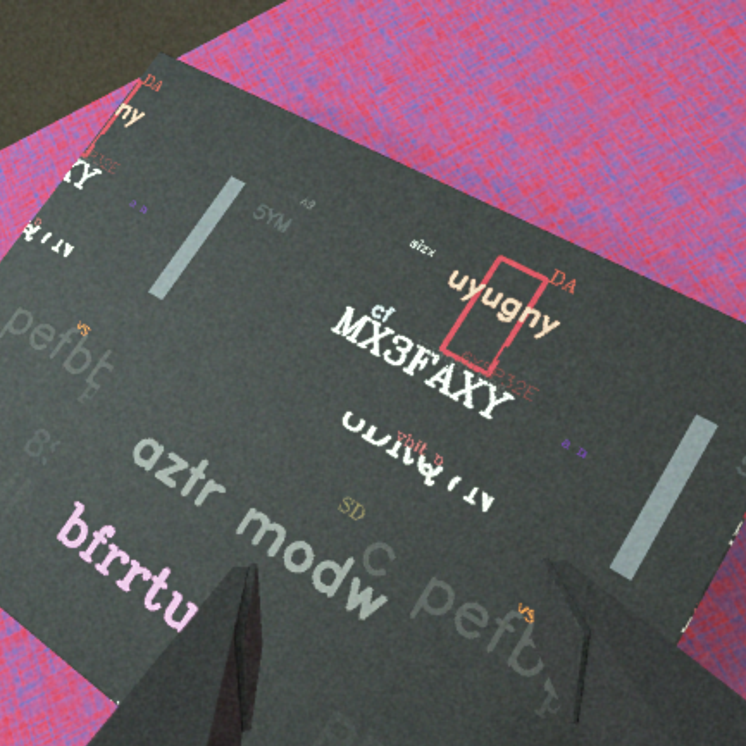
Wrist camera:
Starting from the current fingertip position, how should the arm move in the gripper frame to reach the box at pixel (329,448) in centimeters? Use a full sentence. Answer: Measured from the fingertips in the gripper frame, the box lies 1.0 centimetres left, 0.0 centimetres up and 6.2 centimetres forward.
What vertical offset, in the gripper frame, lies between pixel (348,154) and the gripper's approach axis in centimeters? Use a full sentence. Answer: In the eye-in-hand camera, the up/down gap between the gripper's aim and pixel (348,154) is 6.9 centimetres up.
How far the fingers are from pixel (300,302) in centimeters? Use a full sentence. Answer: The gap from the gripper tips to pixel (300,302) is around 9.3 centimetres.
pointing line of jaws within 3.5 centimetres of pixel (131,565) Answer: No.
